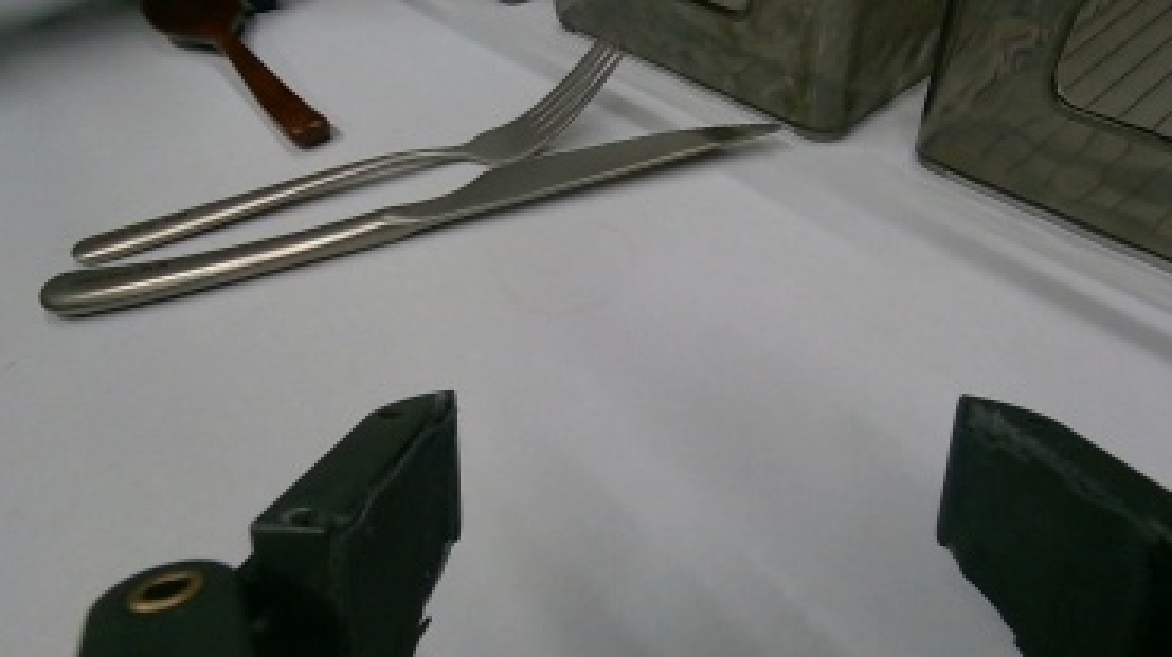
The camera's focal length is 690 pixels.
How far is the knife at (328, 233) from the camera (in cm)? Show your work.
Actual size ≈ 23.0 cm
Endpoints: (43, 304), (773, 123)
Apparent size = √((773 - 43)² + (304 - 123)²) = 752 px
Depth = focal length · actual size / apparent size = 690 · 23.0 / 752 = 21.1 cm
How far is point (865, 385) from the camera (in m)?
0.16
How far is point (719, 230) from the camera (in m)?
0.20
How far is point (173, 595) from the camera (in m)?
0.06
